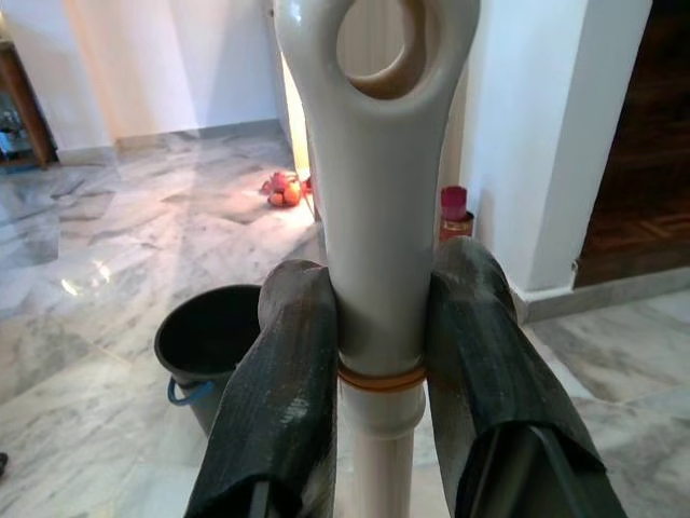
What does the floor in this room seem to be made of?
It seems to be made of polished marble or marble-look tiles.
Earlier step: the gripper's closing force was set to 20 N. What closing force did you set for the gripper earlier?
20 N
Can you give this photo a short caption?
Gripper holding a pale pole indoors
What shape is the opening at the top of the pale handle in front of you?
It is a rounded hole, roughly circular or oval.
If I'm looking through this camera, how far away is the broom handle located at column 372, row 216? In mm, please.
74 mm
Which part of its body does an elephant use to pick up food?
An elephant uses its trunk to pick up food.
